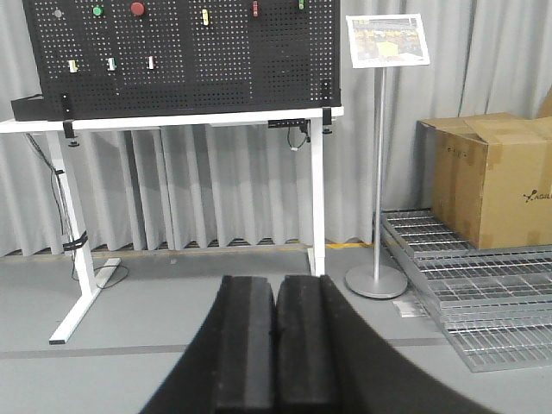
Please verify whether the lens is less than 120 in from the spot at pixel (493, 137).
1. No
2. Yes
2. Yes

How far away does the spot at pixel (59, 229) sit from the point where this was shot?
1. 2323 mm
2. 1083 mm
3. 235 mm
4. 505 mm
1. 2323 mm

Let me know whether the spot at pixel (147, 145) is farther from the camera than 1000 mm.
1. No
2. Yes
2. Yes

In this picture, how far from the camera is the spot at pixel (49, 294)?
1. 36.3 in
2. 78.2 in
2. 78.2 in

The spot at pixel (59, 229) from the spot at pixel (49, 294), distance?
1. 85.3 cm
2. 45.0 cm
2. 45.0 cm

